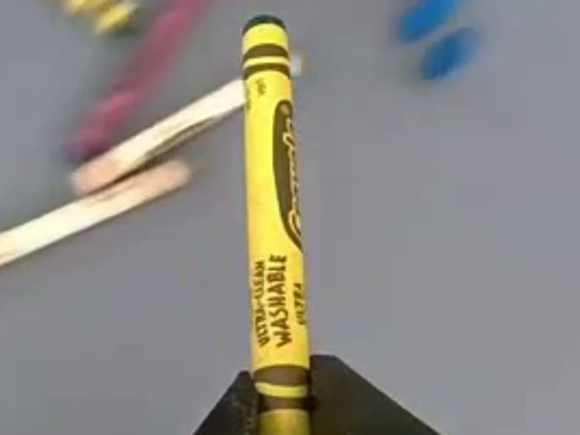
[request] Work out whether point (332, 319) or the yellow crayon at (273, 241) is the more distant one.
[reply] Point (332, 319) is deeper.
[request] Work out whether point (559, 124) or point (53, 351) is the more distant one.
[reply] Point (559, 124) is deeper.
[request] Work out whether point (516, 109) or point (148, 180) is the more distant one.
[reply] Point (516, 109) is deeper.
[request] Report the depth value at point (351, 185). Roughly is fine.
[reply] Its depth is about 24 centimetres.
